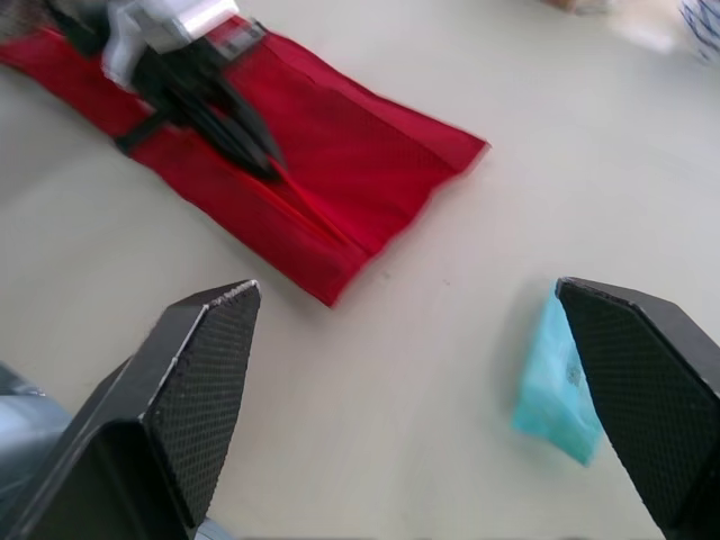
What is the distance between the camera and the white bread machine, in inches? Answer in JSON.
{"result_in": null}
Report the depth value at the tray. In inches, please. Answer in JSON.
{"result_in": null}
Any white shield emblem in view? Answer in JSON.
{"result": false}
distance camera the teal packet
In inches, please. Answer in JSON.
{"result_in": 8.3}
